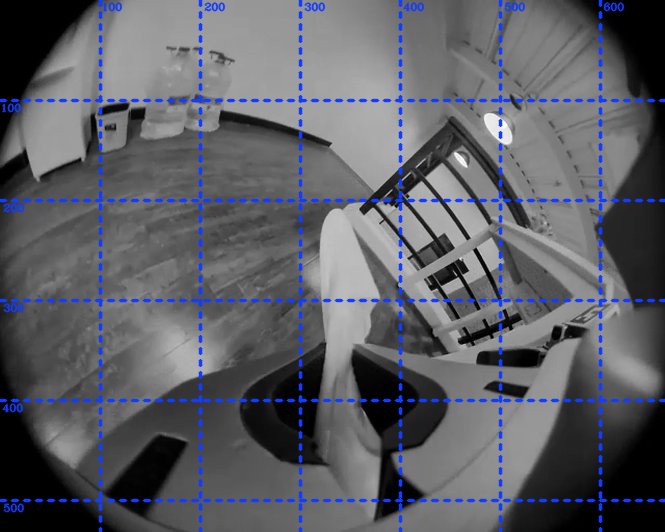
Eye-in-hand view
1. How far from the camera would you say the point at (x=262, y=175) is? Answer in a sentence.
The depth is 813 millimeters.
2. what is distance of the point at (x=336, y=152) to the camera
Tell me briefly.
Roughly 2347 millimeters.
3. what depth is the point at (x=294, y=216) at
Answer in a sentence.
It's about 800 millimeters away.
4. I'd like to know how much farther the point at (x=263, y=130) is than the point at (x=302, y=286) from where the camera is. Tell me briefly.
Around 588 millimeters, I think.
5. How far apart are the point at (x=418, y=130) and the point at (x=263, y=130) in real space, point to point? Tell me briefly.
Just about 4670 millimeters.
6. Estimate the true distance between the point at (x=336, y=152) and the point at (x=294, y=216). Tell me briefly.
Roughly 2282 millimeters.
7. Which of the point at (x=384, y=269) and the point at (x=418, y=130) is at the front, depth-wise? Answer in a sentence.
It's the point at (x=384, y=269).
